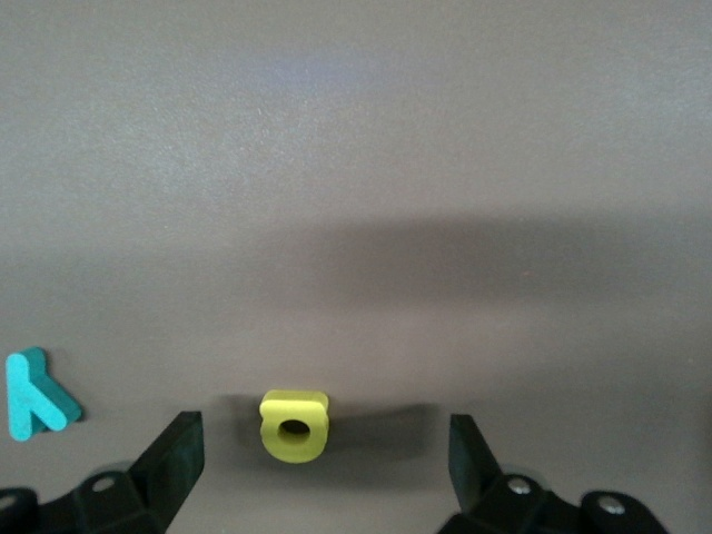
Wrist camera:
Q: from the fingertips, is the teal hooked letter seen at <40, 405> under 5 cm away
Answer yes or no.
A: No.
